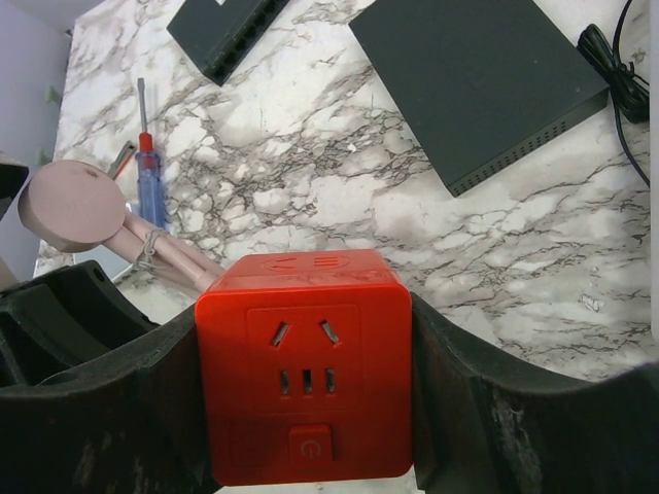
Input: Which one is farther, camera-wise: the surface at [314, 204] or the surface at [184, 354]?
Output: surface at [314, 204]
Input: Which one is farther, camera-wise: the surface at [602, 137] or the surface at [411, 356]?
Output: surface at [602, 137]
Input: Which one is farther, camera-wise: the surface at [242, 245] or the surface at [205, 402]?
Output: surface at [242, 245]
